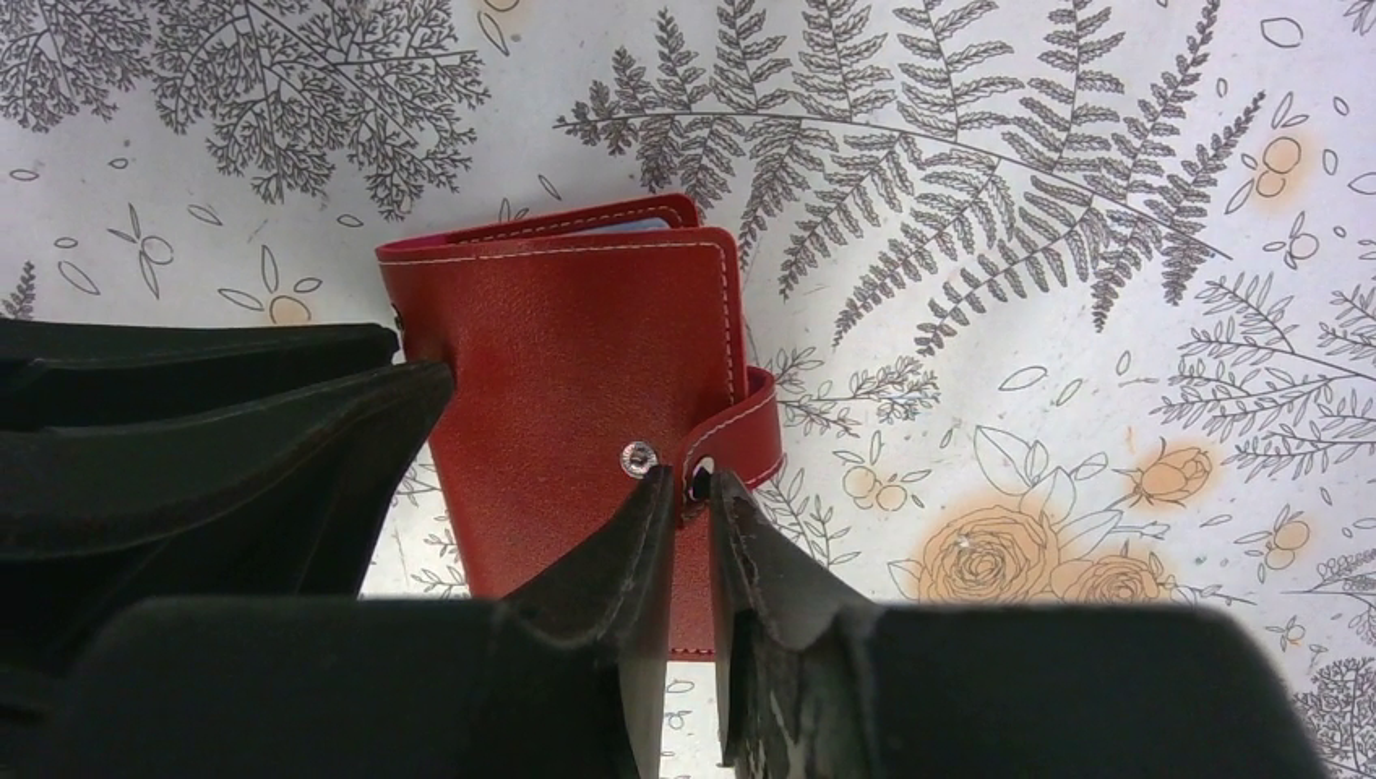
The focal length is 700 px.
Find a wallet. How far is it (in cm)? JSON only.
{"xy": [570, 307], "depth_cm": 14.9}
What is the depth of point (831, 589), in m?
0.08
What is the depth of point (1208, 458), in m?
0.19
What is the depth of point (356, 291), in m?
0.17
